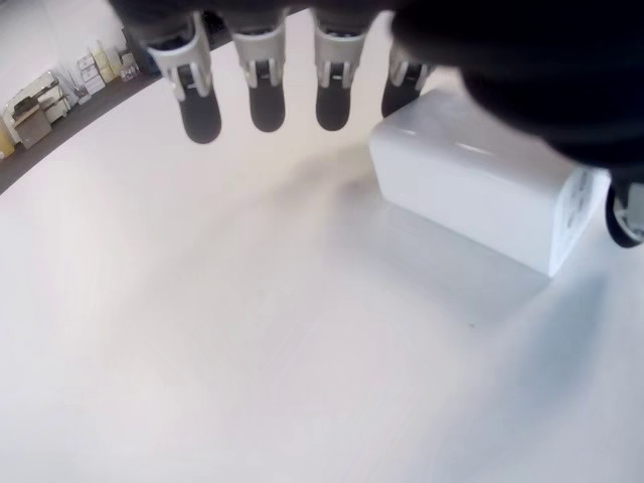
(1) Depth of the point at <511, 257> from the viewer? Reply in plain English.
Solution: Looks like 4.1 inches.
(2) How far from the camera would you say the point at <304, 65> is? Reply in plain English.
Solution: Estimated at 11.6 inches.
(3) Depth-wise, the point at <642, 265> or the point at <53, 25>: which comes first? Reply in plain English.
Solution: Closer: the point at <642, 265>
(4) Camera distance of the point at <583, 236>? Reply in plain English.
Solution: About 3.9 inches.
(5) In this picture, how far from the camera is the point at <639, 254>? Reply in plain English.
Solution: Maybe 3.5 inches.
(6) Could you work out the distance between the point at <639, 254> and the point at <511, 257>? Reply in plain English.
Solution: Around 1.6 inches, point to point.
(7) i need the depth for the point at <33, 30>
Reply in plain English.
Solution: I'd say 136.7 inches.
